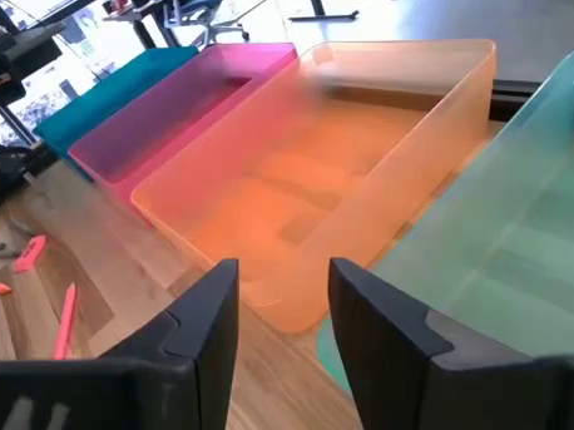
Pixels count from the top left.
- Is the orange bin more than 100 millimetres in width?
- yes
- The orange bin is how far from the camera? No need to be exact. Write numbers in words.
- three hundred seventy millimetres
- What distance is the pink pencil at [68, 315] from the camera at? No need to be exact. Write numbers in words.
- three hundred sixty-five millimetres
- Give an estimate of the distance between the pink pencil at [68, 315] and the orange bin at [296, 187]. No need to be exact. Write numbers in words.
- two hundred thirty-eight millimetres
